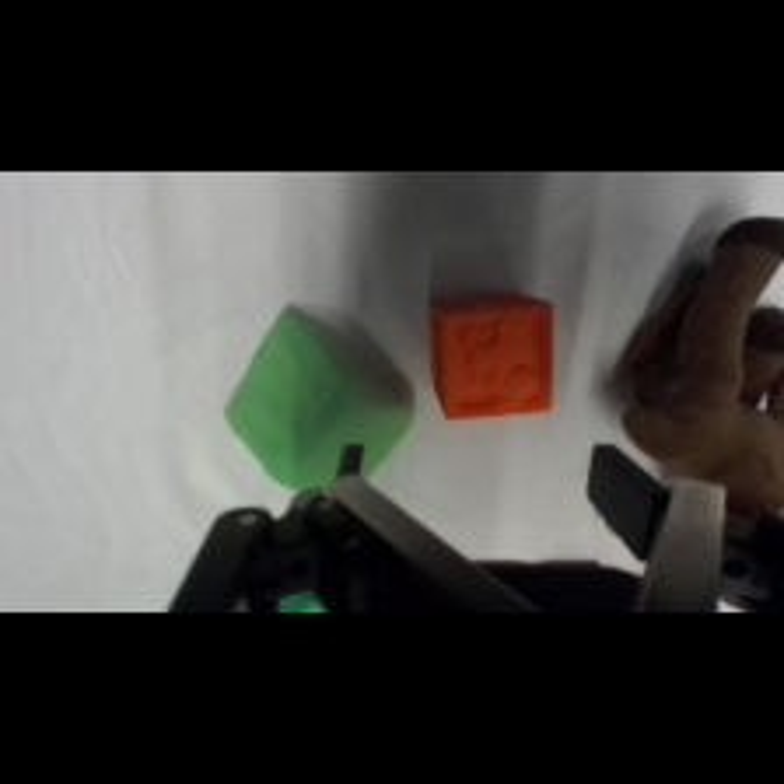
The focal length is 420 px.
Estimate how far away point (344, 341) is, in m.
0.26
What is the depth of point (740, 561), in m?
0.10
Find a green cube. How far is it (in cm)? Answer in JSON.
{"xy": [306, 397], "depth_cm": 22.4}
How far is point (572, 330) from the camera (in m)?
0.26
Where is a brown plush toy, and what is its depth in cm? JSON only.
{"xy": [701, 372], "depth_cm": 21.4}
